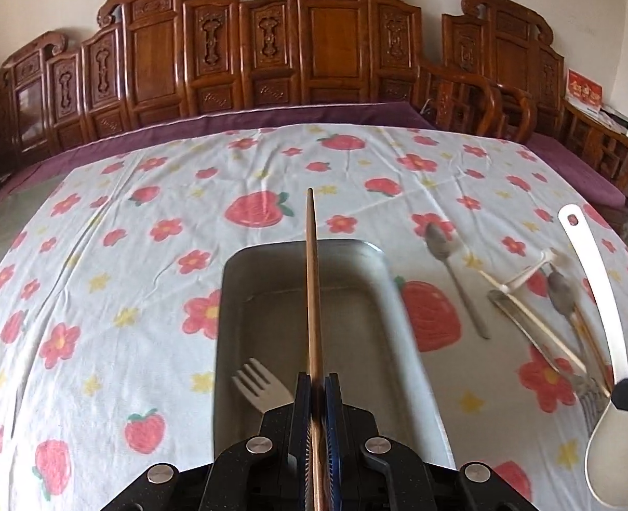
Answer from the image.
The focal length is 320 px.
The photo places point (257, 335) at a depth of 24.5 centimetres.
The distance between the camera and point (112, 243) comes out to 34.5 centimetres.
The camera sees point (201, 416) at a depth of 19.5 centimetres.
The distance from the camera to point (562, 352) is 22.6 centimetres.
The segment joining point (112, 243) and point (462, 439) has a length of 42.1 centimetres.
